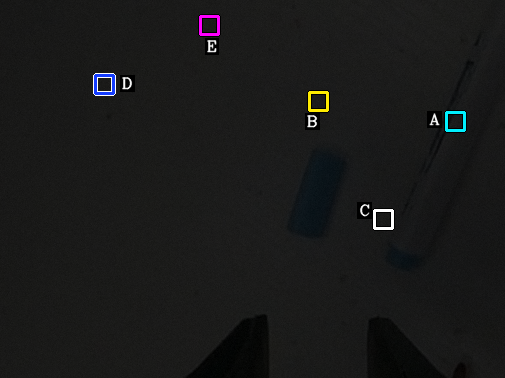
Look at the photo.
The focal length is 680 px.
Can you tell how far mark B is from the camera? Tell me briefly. About 24.3 cm from the camera.
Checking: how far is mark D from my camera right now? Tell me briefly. Around 28.5 cm.
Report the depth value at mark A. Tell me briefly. That's 22.0 cm.
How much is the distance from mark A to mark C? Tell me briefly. About 4.2 cm.
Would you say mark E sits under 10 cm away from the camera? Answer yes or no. no
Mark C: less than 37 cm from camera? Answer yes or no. yes
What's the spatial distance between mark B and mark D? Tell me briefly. 9.4 cm
